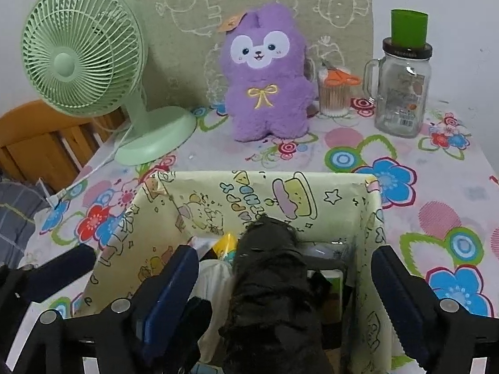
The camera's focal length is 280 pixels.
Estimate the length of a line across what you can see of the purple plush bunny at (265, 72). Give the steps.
Physical size: about 12.1 cm
Edges: (225, 78), (304, 67)
Size in the image = sqrt((304 - 225)^2 + (78 - 67)^2) = 80 px
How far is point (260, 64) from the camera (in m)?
0.373
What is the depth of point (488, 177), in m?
0.306
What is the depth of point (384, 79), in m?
0.349
